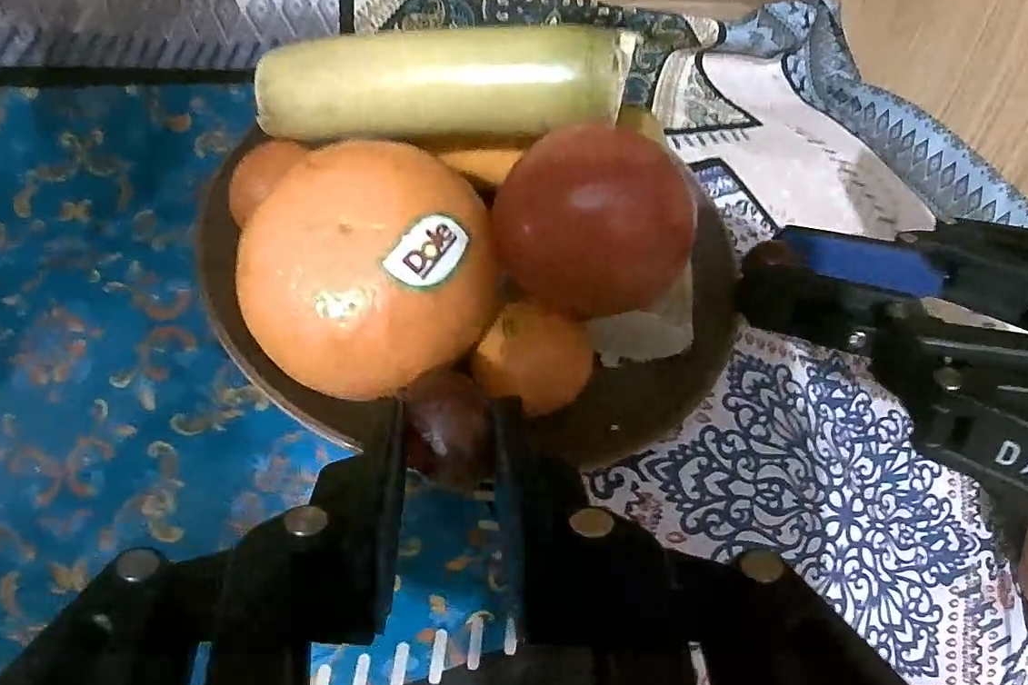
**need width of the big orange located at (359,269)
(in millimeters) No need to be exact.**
60

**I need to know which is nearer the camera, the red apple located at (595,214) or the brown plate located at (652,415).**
red apple

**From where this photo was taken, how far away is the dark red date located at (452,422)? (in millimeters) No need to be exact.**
112

